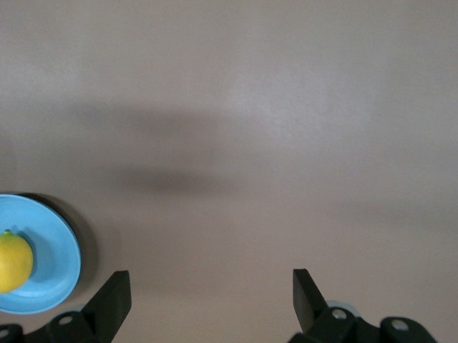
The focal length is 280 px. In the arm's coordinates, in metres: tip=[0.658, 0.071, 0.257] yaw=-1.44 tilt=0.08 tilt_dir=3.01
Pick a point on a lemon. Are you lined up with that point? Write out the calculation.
Lemon: at (16, 257)
Where the gripper would land: (225, 178)
Gap right in the image: about -0.302 m
Gap up in the image: about -0.103 m
Image right, in the arm's axes = (cos(yaw), sin(yaw)) = (cos(-1.44), sin(-1.44)) = (0.130, -0.991)
Image up, in the arm's axes = (-sin(yaw), cos(yaw)) = (0.991, 0.130)
Move = gap right * image right + gap up * image up = -0.302 * (0.130, -0.991) + (-0.103) * (0.991, 0.130) = (-0.141, 0.286) m
New position = tip + move = (0.658, 0.071) + (-0.141, 0.286) = (0.517, 0.357) m
Distance to move = sqrt((-0.141)^2 + 0.286^2) = 0.319 m
Lined up (within 0.02 m)? 0.319 >= 0.02, so no
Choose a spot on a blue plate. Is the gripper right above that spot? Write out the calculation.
Blue plate: at (51, 239)
Where the gripper would land: (225, 178)
Gap right in the image: about -0.273 m
Gap up in the image: about -0.093 m
Image right, in the arm's axes = (cos(yaw), sin(yaw)) = (cos(-1.44), sin(-1.44)) = (0.130, -0.991)
Image up, in the arm's axes = (-sin(yaw), cos(yaw)) = (0.991, 0.130)
Move = gap right * image right + gap up * image up = -0.273 * (0.130, -0.991) + (-0.093) * (0.991, 0.130) = (-0.128, 0.258) m
New position = tip + move = (0.658, 0.071) + (-0.128, 0.258) = (0.530, 0.329) m
Distance to move = sqrt((-0.128)^2 + 0.258^2) = 0.288 m
Lined up (within 0.02 m)? 0.288 >= 0.02, so no
